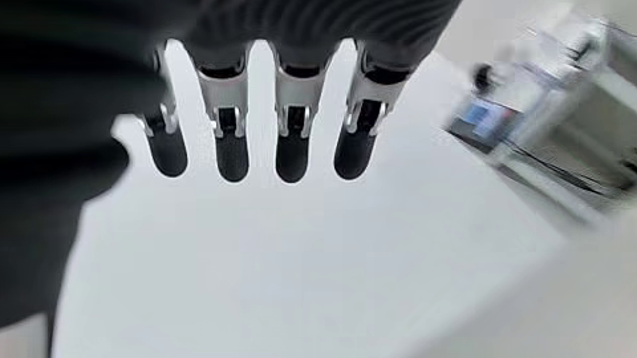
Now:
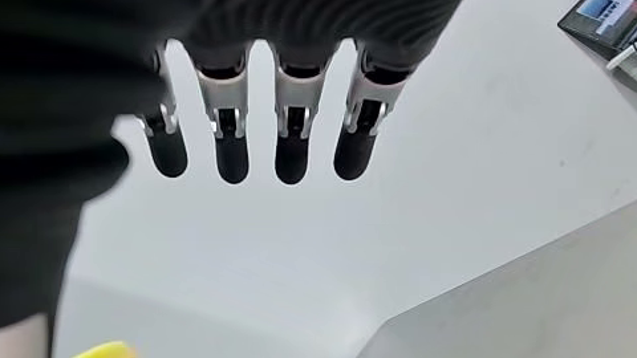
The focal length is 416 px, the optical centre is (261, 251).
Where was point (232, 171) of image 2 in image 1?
on the gripper
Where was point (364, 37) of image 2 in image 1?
on the gripper
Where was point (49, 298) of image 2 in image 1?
on the gripper
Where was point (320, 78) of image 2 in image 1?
on the gripper
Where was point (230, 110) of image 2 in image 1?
on the gripper
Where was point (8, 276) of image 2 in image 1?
on the gripper
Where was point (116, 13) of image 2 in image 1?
on the gripper
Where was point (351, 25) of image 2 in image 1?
on the gripper
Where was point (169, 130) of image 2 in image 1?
on the gripper
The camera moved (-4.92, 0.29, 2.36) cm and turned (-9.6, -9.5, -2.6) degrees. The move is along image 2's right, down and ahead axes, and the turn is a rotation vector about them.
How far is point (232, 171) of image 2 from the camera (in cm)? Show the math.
Same point in image 1: it moves with the camera, so can't triangulate
Estimated depth ≈ 19.6 cm
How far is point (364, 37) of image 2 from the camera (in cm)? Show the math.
Same point in image 1: it moves with the camera, so can't triangulate
Estimated depth ≈ 8.6 cm
